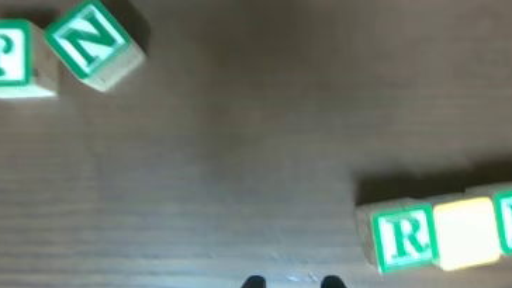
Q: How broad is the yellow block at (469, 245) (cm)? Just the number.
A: 3.0
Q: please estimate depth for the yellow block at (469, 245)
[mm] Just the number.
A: 217
